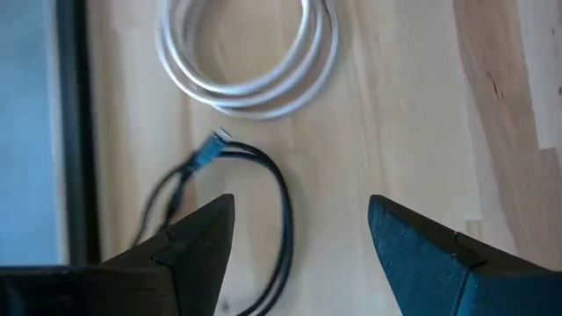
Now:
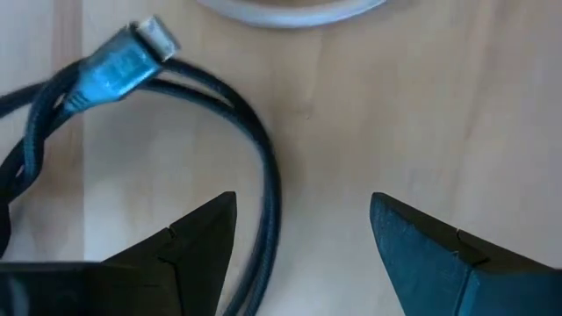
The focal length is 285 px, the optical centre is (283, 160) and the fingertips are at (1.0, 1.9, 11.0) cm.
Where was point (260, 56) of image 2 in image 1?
[266, 132]
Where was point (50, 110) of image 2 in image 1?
[188, 172]
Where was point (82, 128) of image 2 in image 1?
[196, 183]
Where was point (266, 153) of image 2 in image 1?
[279, 178]
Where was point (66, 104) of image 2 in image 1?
[190, 168]
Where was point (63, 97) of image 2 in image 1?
[192, 166]
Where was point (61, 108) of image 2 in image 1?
[189, 170]
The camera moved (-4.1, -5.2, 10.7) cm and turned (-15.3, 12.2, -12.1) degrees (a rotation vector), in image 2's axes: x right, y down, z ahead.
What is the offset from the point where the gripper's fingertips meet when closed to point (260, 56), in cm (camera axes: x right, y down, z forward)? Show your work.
Match in image 1: (266, 132)
Lens distortion: small
With the camera's turn undone = (266, 132) rotated by (15.3, -12.2, 12.1) degrees = (216, 39)
Parallax in x = 216 - 260 = -44 px
Pixels from centre = 216 - 283 = -67 px
Depth = (focal length * move right - pixels from centre * move ahead) / parallax = (285 * (-4.1) - (-67) * 10.7) / (-44) = (-1168.5 - (-716.9)) / (-44) = -451.6 / (-44) = 10.3 cm
Right of the camera = (x - centre x) * depth / focal length = (260 - 283) * 10.3 / 285 = -0.8 cm
Down from the camera = (y - centre y) * depth / focal length = (56 - 160) * 10.3 / 285 = -3.8 cm
From the fingertips = (right, down, depth) - fingertips = (-0.8, -3.8, 10.3) - (1.0, 1.9, 11.0) = (-1.8, -5.7, -0.7) cm
Between the fingers? no
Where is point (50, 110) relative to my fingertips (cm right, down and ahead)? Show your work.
Match in image 1: (188, 172)
Lens distortion: small
With the camera's turn undone = (188, 172) rotated by (15.3, -12.2, 12.1) degrees = (117, 62)
Parallax in x = 117 - 50 = 67 px
Pixels from centre = 117 - 283 = -166 px
Depth = (focal length * move right - pixels from centre * move ahead) / parallax = (285 * (-4.1) - (-166) * 10.7) / 67 = (-1168.5 - (-1776.2)) / 67 = 607.7 / 67 = 9.1 cm
Right of the camera = (x - centre x) * depth / focal length = (50 - 283) * 9.1 / 285 = -7.4 cm
Down from the camera = (y - centre y) * depth / focal length = (110 - 160) * 9.1 / 285 = -1.6 cm
From the fingertips = (right, down, depth) - fingertips = (-7.4, -1.6, 9.1) - (1.0, 1.9, 11.0) = (-8.4, -3.5, -1.9) cm
Between the fingers? no
